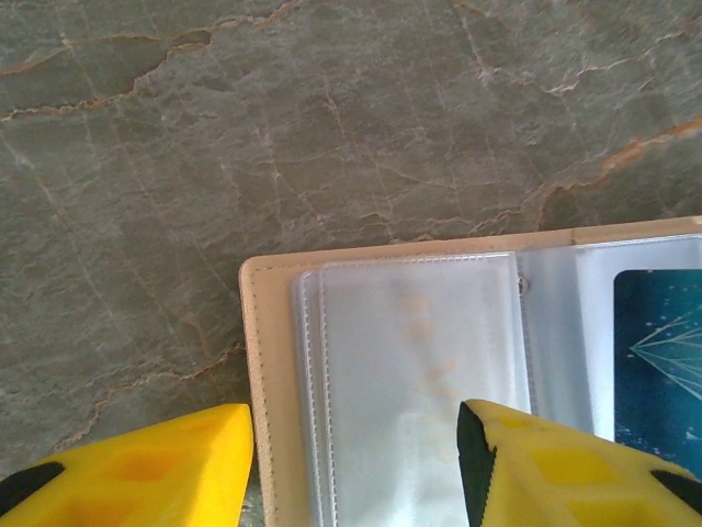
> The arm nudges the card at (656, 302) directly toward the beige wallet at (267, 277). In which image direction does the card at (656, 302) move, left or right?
left
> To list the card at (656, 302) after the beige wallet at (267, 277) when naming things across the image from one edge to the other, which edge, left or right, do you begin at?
left
